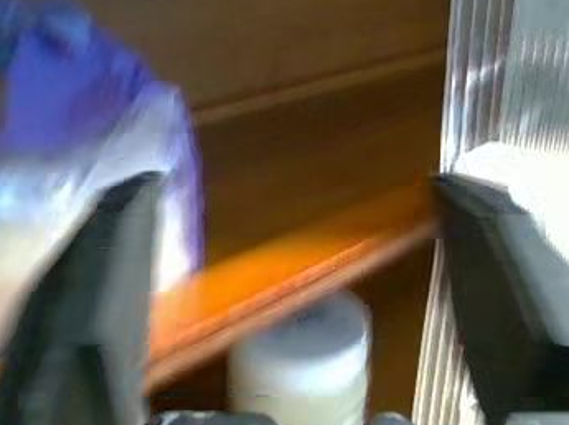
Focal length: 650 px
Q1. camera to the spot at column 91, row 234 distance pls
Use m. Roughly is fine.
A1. I'd say 0.09 metres.

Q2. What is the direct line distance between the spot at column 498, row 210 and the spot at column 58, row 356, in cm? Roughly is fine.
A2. Estimated: 6 centimetres.

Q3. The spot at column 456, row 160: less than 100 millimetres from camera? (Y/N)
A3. N

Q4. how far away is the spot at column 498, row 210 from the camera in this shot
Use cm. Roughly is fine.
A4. Somewhere near 10 centimetres.

